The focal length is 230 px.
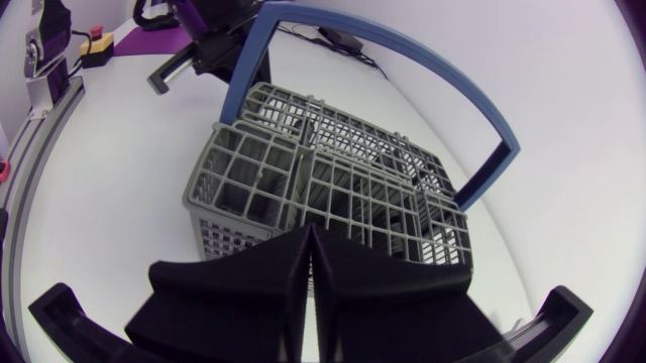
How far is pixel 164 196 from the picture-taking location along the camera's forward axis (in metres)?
0.213

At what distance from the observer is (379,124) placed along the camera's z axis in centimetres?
50.2

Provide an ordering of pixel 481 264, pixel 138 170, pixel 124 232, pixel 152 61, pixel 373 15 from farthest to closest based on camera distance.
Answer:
pixel 373 15
pixel 152 61
pixel 481 264
pixel 138 170
pixel 124 232

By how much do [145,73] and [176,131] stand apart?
0.204 m

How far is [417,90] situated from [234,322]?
79.4cm

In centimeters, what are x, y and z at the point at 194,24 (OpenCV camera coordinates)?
(-10.1, -12.3, 14.6)

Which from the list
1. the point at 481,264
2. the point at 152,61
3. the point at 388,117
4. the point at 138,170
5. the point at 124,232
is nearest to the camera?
the point at 124,232

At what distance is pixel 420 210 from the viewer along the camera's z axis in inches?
6.22

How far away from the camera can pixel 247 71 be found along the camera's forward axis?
0.382 feet

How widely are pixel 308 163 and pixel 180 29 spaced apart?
2.267ft

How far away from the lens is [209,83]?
37.7cm

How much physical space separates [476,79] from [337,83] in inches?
15.72

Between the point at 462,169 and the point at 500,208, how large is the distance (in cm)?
15.7

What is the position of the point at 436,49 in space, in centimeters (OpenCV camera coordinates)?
(39.2, -38.5, 58.4)

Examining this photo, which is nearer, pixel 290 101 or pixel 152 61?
pixel 290 101

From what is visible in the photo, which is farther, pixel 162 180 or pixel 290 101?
pixel 162 180

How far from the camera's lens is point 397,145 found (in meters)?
0.207

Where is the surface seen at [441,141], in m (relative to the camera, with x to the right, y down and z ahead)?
(0.378, -0.084, 0.602)

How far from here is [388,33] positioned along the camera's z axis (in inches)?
4.11

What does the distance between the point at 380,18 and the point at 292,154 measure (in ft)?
3.124

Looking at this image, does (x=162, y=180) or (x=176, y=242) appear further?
(x=162, y=180)

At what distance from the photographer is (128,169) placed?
0.210 metres

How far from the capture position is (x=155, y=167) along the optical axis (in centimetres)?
22.9
